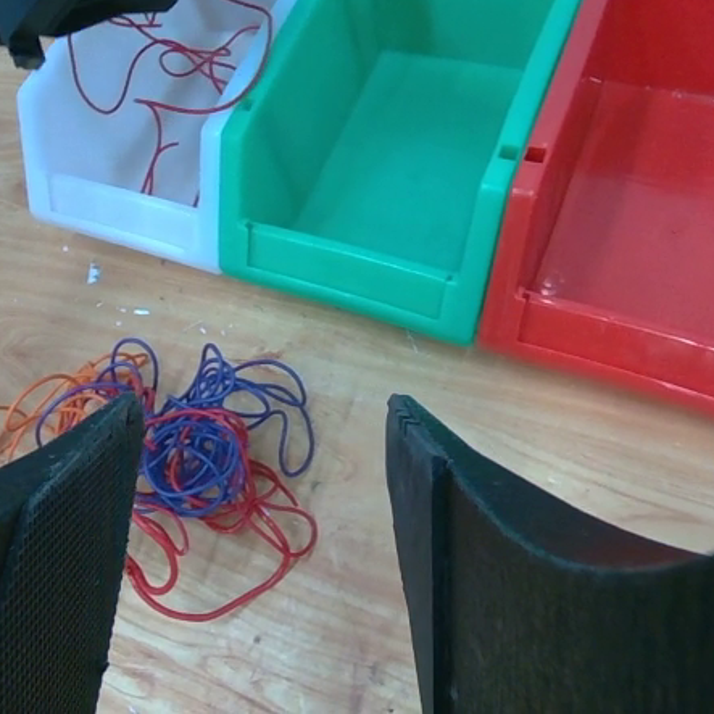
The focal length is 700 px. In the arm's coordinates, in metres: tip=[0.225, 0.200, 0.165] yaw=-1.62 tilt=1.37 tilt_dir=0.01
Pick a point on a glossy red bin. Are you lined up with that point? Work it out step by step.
Glossy red bin: pixel (709, 255)
Where the gripper would land if it went straight down: (376, 548)
Error right in the image ≈ 0.151 m
Error up in the image ≈ 0.114 m
Image right, in the arm's axes = (cos(yaw), sin(yaw)) = (cos(-1.62), sin(-1.62)) = (-0.049, -0.999)
Image up, in the arm's axes = (-sin(yaw), cos(yaw)) = (0.999, -0.049)
Move = error right * image right + error up * image up = 0.151 * (-0.049, -0.999) + 0.114 * (0.999, -0.049) = (0.106, -0.156) m
Target = tip + move = (0.225, 0.200) + (0.106, -0.156) = (0.331, 0.044) m
Distance to move = sqrt(0.106^2 + (-0.156)^2) = 0.189 m
Lined up (within 0.02 m)? 0.189 >= 0.02, so no
